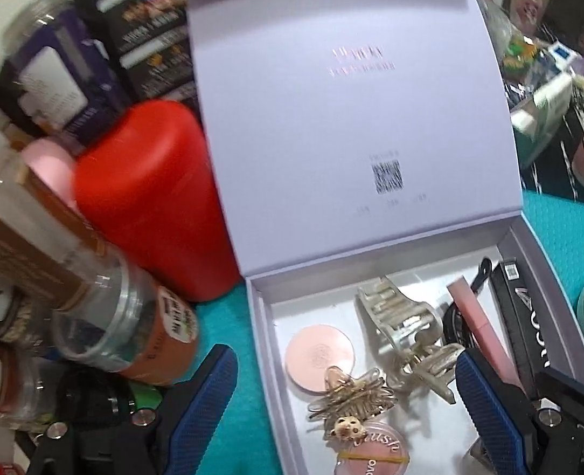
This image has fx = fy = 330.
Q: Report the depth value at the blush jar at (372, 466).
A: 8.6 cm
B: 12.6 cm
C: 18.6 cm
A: C: 18.6 cm
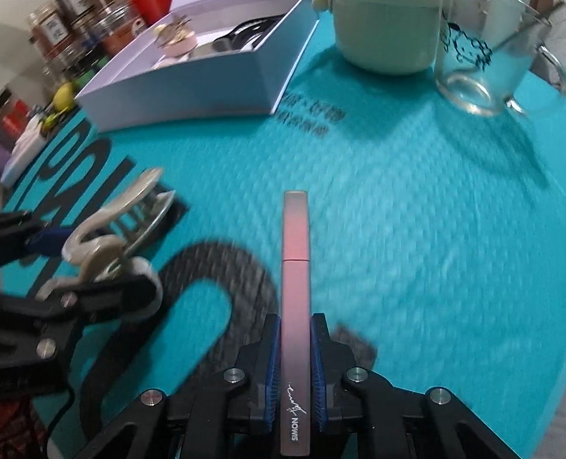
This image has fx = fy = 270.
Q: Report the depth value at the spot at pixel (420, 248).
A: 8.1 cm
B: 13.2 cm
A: B: 13.2 cm
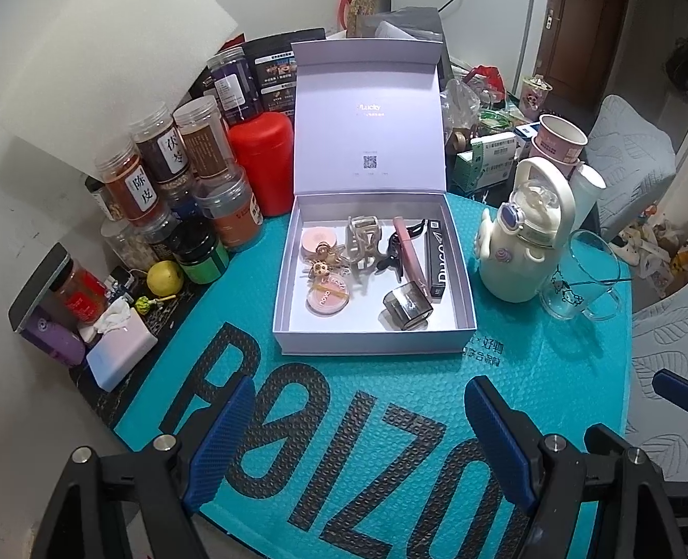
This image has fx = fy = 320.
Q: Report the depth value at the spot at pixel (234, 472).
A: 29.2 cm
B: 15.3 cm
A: A: 29.2 cm
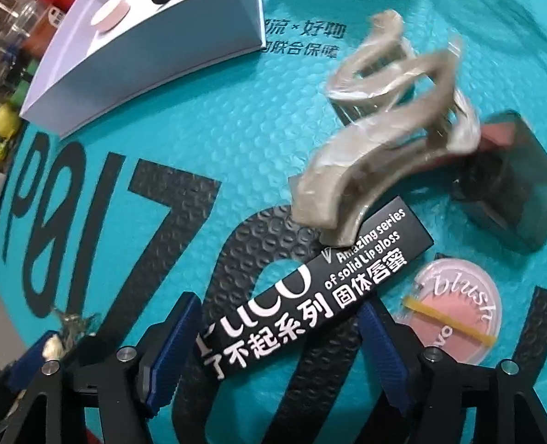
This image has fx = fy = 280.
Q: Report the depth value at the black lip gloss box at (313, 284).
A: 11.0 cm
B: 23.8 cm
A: A: 11.0 cm
